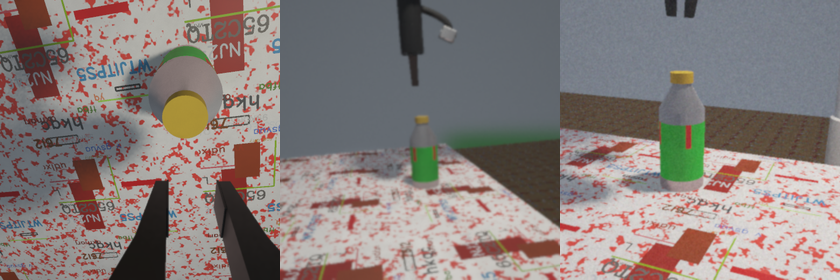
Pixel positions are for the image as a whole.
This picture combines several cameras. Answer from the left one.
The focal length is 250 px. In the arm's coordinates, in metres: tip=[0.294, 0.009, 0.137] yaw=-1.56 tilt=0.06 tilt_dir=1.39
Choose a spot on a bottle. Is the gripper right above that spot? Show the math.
Bottle: at (185, 103)
Spot straight below the gripper: (189, 130)
Offset right in the image ≈ -0.004 m
Offset up in the image ≈ 0.019 m
Image right, in the arm's axes = (cos(yaw), sin(yaw)) = (cos(-1.56), sin(-1.56)) = (0.011, -1.000)
Image up, in the arm's axes = (-sin(yaw), cos(yaw)) = (1.000, 0.011)
Move = offset right * image right + offset up * image up = -0.004 * (0.011, -1.000) + 0.019 * (1.000, 0.011) = (0.019, 0.004) m
Target = tip + move = (0.294, 0.009) + (0.019, 0.004) = (0.313, 0.013) m
Distance to move = sqrt(0.019^2 + 0.004^2) = 0.019 m
Lined up (within 0.02 m)? 0.019 < 0.02, so yes
